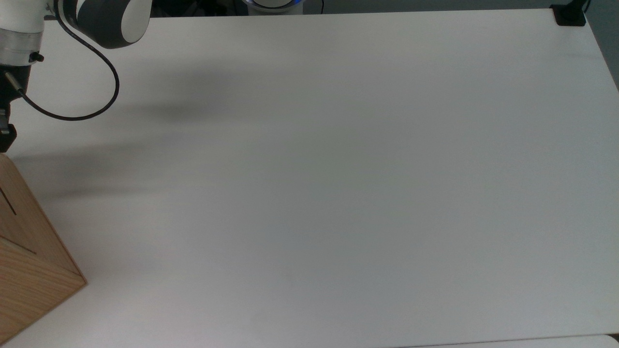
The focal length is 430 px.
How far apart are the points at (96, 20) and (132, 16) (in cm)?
4.4
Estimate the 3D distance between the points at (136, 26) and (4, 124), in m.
0.223
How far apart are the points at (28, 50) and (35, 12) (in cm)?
5.0
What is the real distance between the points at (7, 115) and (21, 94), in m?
0.035
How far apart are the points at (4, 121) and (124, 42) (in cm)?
19.4
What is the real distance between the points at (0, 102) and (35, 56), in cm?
7.8
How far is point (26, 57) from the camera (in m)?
0.564
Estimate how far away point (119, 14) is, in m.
0.571
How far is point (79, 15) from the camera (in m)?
0.576
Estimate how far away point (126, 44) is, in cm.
61.6
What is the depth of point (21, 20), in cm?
53.3
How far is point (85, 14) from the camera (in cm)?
57.0
